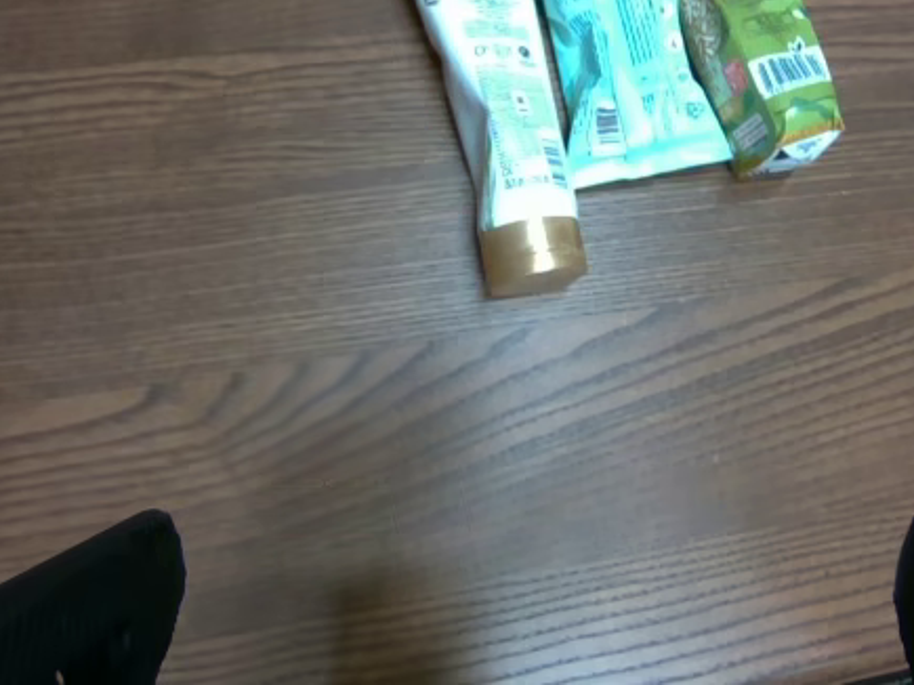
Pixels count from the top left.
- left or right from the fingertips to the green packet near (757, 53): Right.
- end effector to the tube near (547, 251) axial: 215 mm.
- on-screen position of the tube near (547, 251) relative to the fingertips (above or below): Above.
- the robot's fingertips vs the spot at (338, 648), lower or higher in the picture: Higher.
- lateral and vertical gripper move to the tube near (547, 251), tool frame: Right 9 mm, down 39 mm.
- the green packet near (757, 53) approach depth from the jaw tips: 268 mm.
